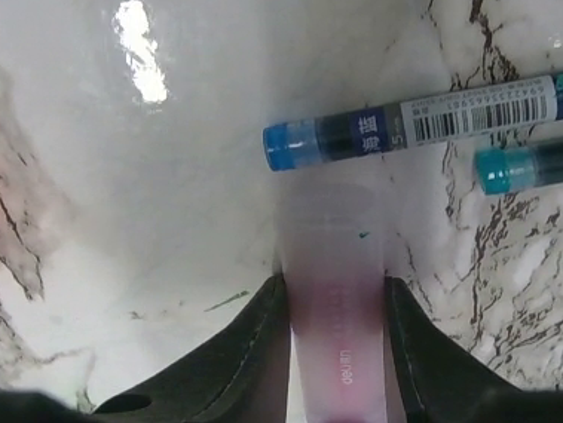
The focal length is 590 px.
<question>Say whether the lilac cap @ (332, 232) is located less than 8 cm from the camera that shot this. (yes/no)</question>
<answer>no</answer>
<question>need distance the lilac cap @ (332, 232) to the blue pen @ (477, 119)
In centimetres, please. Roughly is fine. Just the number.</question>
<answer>4</answer>
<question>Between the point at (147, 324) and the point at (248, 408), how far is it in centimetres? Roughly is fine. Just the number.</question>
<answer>8</answer>
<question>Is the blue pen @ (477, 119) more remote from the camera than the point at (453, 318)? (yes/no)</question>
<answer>no</answer>
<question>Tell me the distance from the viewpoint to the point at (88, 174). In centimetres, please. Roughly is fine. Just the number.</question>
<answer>13</answer>
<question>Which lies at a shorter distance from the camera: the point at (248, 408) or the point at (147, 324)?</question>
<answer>point at (248, 408)</answer>
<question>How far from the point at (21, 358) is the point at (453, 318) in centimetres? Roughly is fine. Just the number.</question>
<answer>12</answer>
